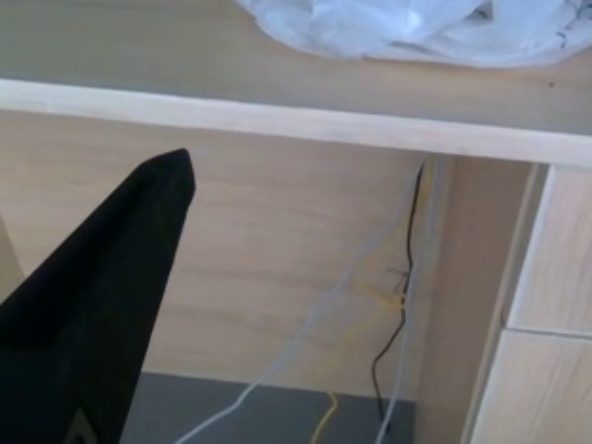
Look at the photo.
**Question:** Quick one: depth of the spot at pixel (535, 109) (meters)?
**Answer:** about 0.308 m

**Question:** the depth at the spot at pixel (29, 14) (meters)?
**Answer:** about 0.407 m

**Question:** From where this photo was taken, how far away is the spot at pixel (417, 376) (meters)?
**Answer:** about 1.091 m

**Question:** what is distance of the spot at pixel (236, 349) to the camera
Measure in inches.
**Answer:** about 47.3 in

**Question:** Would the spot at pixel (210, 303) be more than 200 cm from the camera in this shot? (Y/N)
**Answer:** N

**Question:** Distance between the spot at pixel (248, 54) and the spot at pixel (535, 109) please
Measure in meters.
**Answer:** about 0.165 m

